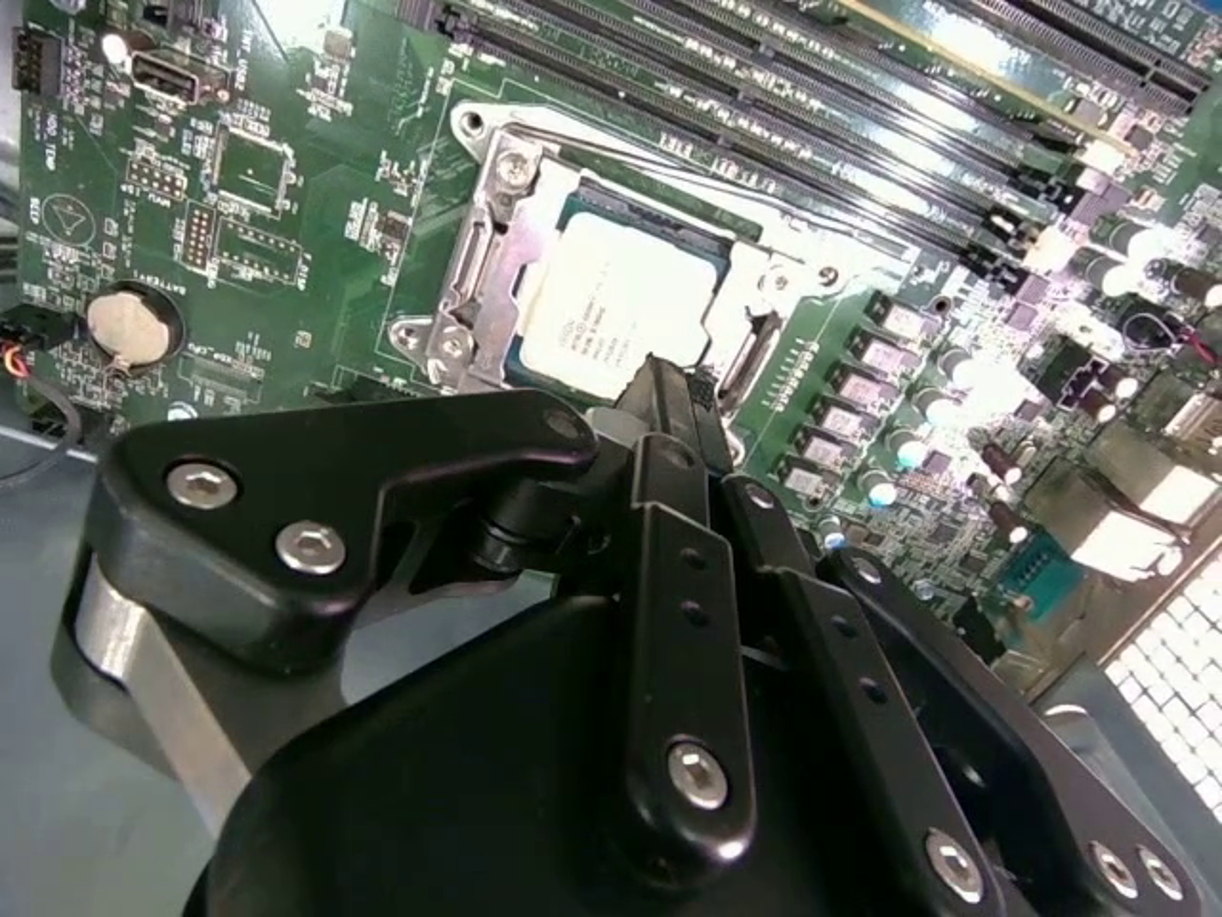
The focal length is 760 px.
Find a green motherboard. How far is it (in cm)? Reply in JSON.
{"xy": [898, 218], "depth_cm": 18.3}
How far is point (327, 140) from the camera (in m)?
0.17
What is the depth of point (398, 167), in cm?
17.7
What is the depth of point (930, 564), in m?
0.24
